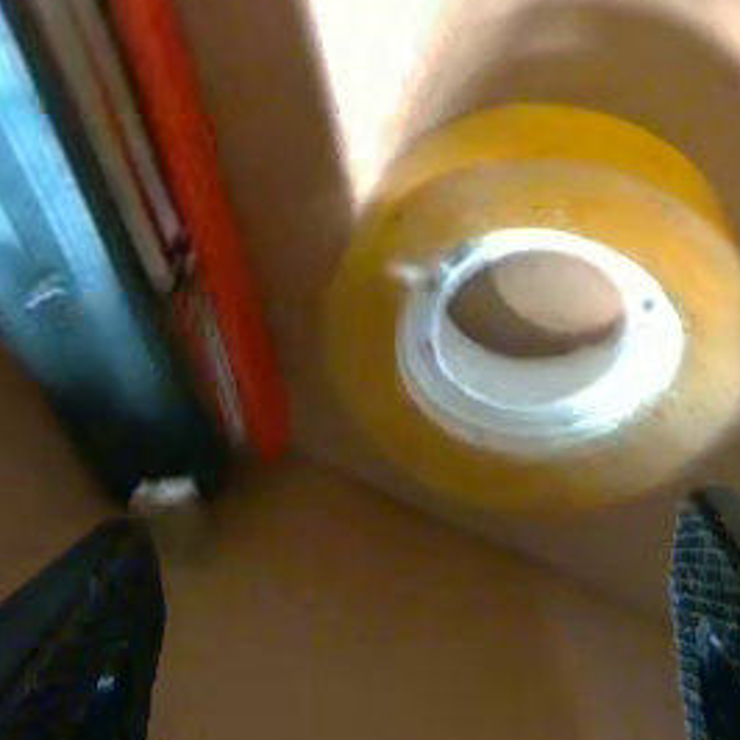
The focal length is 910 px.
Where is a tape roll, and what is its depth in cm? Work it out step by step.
Pixel: (566, 427)
Edge pixels: (541, 107), (541, 510)
Size in the image = 510 − 107 = 403 px
Physical size ≈ 5.7 cm
Depth = focal length × physical size ÷ size in the image = 910 × 5.7 ÷ 403 = 12.9 cm
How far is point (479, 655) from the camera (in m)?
0.14
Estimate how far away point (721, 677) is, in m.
0.08
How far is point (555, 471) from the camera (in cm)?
12.7
